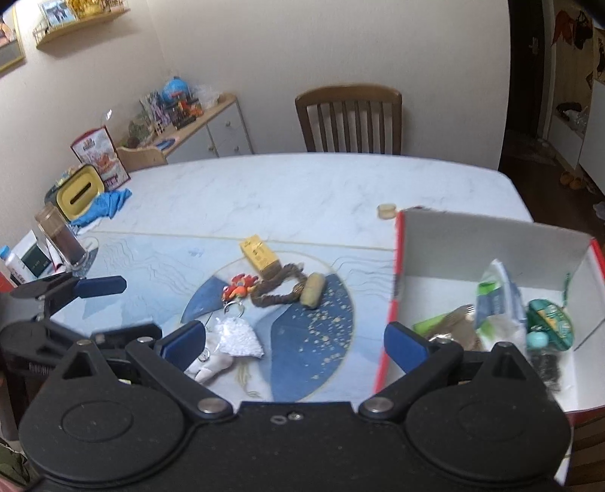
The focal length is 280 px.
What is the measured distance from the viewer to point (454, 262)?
1.051ft

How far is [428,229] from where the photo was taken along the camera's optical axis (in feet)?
0.987

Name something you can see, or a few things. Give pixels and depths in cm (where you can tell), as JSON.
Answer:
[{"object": "wooden chair", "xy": [348, 93], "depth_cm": 102.0}, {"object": "red shoe box", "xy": [398, 288], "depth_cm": 24.1}, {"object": "red-orange toy keychain", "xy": [239, 287], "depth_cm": 39.4}, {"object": "white mesh pouch", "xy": [239, 336]}, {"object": "marble table", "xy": [283, 185], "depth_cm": 57.9}, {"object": "yellow tin", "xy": [79, 193], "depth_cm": 68.9}]

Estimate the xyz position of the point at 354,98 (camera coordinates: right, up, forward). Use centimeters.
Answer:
(24.3, 67.0, 102.8)

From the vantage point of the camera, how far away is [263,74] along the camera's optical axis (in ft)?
3.618

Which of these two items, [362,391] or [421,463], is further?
[362,391]

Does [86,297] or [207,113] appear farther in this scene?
[207,113]

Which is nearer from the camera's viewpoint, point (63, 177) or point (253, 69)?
point (63, 177)

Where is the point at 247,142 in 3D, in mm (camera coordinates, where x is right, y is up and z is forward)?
(-256, 603, 1375)

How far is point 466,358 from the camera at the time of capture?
77mm

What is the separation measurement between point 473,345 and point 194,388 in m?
0.280

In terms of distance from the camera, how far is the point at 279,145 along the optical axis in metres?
1.381

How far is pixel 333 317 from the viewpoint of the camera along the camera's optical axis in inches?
13.68

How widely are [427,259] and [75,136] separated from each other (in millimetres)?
1171

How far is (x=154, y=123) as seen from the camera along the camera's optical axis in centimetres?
104.5

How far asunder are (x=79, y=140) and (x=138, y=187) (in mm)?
304

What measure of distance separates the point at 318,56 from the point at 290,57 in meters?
0.126

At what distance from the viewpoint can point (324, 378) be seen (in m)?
0.295
